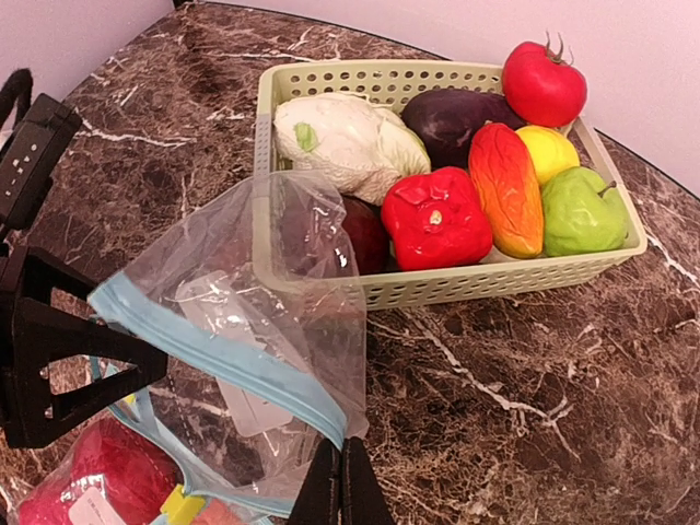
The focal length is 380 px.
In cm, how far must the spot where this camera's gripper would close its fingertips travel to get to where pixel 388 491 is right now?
18.0

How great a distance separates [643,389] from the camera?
0.838 feet

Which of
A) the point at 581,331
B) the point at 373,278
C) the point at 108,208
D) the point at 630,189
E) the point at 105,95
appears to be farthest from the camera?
the point at 105,95

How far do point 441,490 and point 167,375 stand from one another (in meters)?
0.223

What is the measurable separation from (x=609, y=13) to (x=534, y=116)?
0.214 meters

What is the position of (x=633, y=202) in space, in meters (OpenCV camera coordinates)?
(0.347, -0.071, 0.345)

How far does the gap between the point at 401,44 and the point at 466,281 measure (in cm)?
41.3

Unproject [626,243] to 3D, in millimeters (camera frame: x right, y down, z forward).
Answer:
(228, -16, 239)

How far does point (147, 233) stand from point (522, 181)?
319 mm

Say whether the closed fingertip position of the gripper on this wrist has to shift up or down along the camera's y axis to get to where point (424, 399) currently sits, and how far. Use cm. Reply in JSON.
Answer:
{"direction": "down", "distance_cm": 4.9}

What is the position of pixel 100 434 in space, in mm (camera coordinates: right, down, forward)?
(-147, 105, 182)

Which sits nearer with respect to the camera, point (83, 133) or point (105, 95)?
point (83, 133)

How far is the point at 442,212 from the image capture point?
0.754 feet

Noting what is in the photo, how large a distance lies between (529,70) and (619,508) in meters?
0.382

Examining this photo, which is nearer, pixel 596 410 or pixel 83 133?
pixel 596 410

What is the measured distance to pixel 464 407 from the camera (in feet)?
0.845

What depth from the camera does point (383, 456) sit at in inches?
9.55

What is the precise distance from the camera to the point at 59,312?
122 millimetres

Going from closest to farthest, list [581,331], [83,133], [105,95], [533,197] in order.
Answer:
[533,197] → [581,331] → [83,133] → [105,95]

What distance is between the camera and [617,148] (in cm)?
38.2

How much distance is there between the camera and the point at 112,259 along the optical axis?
12.04 inches

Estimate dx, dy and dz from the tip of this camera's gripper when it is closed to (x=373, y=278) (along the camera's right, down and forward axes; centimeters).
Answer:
(1.9, -4.4, 11.7)

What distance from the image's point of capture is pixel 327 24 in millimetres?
471

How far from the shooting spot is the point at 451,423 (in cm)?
25.2

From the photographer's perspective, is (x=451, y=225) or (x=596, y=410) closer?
(x=451, y=225)

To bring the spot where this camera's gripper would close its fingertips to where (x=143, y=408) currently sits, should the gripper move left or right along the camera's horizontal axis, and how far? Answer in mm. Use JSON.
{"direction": "left", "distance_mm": 131}

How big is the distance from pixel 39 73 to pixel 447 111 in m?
0.550
